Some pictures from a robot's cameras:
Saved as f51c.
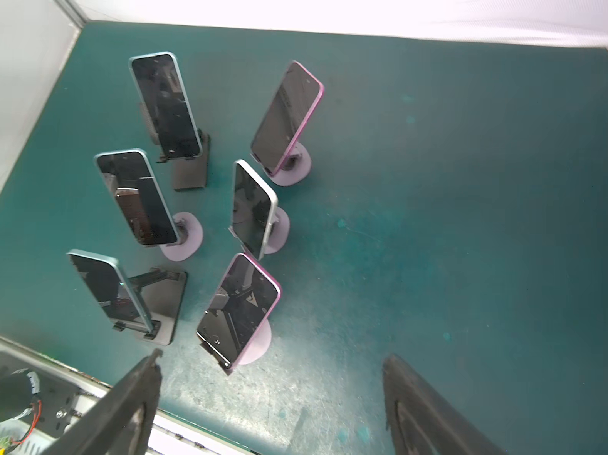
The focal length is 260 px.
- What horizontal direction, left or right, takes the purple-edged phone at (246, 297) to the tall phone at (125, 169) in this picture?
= left
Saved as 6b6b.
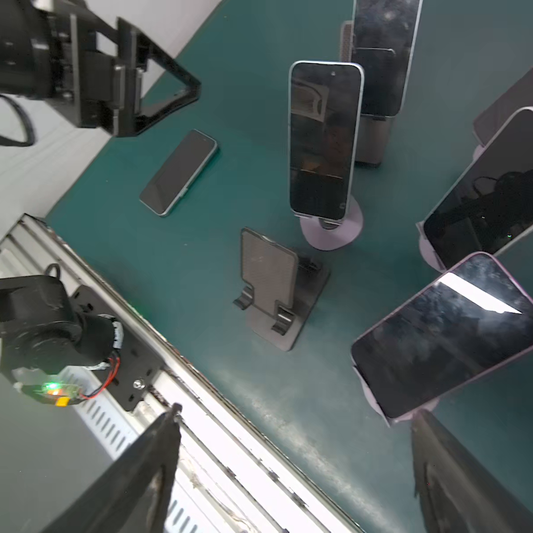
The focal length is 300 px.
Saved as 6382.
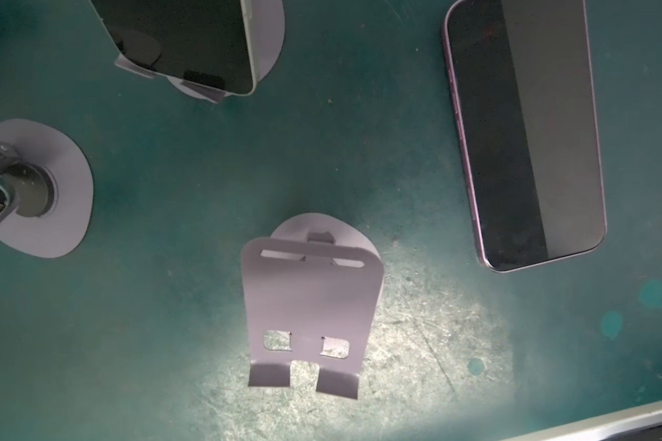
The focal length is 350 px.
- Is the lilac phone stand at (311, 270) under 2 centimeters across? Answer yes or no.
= No.
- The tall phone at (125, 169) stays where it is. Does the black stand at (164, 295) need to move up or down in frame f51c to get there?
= up
